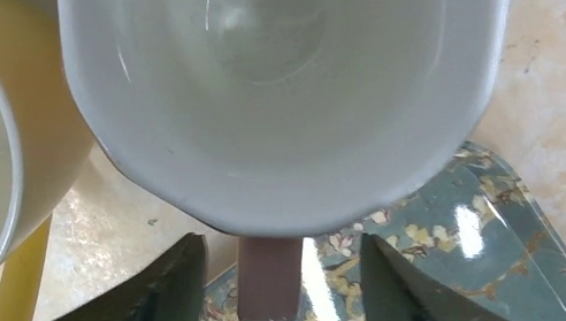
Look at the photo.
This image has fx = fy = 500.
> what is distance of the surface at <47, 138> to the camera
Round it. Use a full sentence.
The camera sees the surface at <47, 138> at a depth of 0.12 m.
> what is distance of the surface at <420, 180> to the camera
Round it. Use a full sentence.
From the viewpoint of this photo, the surface at <420, 180> is 0.10 m away.
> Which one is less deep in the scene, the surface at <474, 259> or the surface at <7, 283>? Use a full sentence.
Between the surface at <474, 259> and the surface at <7, 283>, the one that comes first in depth is the surface at <7, 283>.
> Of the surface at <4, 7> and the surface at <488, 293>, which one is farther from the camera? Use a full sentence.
Ranking the surface at <488, 293> and the surface at <4, 7> by depth, the farther comes out as the surface at <488, 293>.
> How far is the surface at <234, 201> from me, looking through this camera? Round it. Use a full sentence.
Along the camera's viewing axis, the surface at <234, 201> is 0.10 m out.
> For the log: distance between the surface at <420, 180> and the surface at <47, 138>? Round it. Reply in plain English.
Straight-line distance, the surface at <420, 180> to the surface at <47, 138>: 0.09 m.
